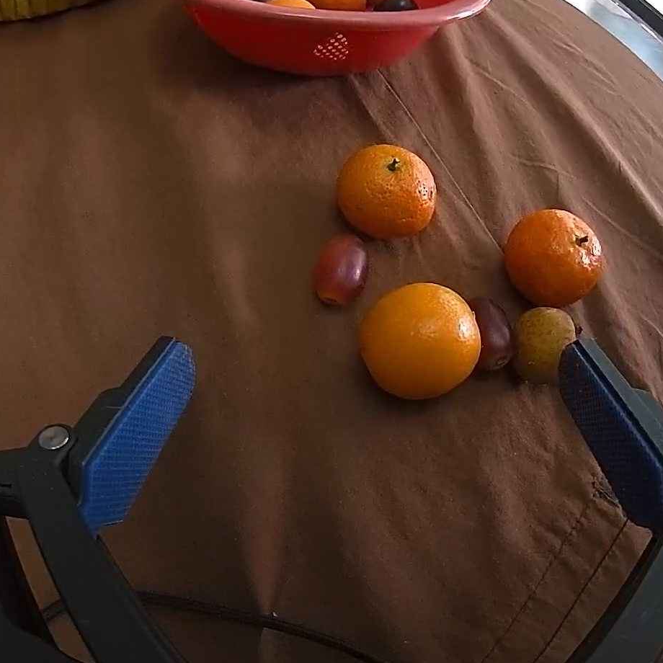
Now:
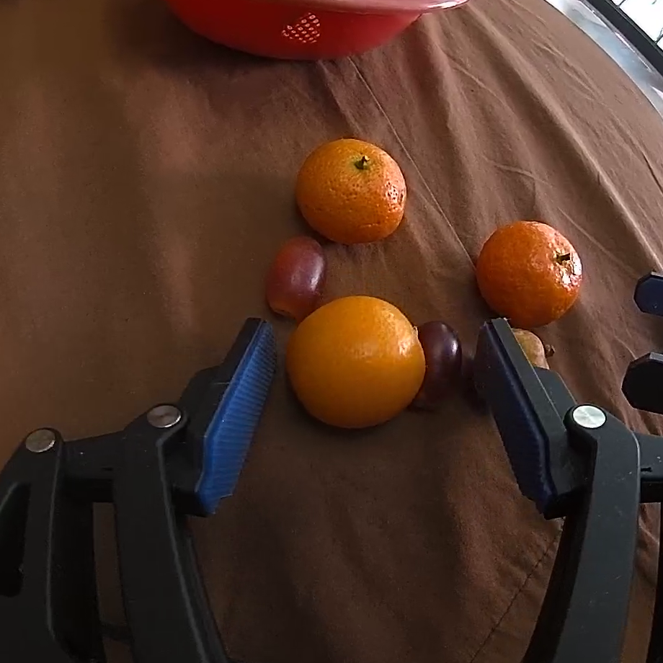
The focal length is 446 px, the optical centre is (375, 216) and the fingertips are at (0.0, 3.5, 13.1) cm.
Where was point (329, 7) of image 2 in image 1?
[355, 27]
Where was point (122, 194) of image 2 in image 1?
[179, 206]
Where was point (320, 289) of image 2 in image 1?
[363, 280]
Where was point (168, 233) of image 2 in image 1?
[223, 239]
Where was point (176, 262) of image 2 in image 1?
[231, 265]
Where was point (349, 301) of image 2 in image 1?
[416, 286]
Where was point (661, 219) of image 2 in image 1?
out of view
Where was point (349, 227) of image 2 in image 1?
[386, 223]
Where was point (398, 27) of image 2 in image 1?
[421, 38]
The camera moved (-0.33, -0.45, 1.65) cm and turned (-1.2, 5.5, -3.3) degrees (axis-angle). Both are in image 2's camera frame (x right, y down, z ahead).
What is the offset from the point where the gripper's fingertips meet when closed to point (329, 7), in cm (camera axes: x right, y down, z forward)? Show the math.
In image 1: (355, 27)
Lens distortion: too large to triangulate
Estimated depth: about 14.6 cm
Right of the camera: about -1.6 cm
Down from the camera: about -7.4 cm
From the fingertips = (right, down, depth) - fingertips = (-1.6, -7.4, 14.6) - (0.0, 3.5, 13.1) = (-1.6, -10.9, 1.5) cm
Would closing now pinch that exact spot? no
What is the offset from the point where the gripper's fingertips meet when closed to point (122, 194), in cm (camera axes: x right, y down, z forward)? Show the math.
In image 1: (179, 206)
Lens distortion: noticeable, but triangulation still works here
With the camera's turn undone = (179, 206) rotated by (1.2, -5.5, 3.3) degrees = (127, 183)
Parallax in y = 183 - 194 = -11 px
Pixels from centre = 183 - 216 = -33 px
Depth = (focal length * move down - pixels from centre * move ahead) / parallax = (446 * (-0.45) - (-33) * 1.65) / (-11) = (-200.7 - (-54.45)) / (-11) = -146.25 / (-11) = 13.3 cm
Right of the camera: about -8.5 cm
Down from the camera: about -0.8 cm
From the fingertips = (right, down, depth) - fingertips = (-8.5, -0.8, 13.3) - (0.0, 3.5, 13.1) = (-8.5, -4.3, 0.2) cm
Would closing now pinch that exact spot? no
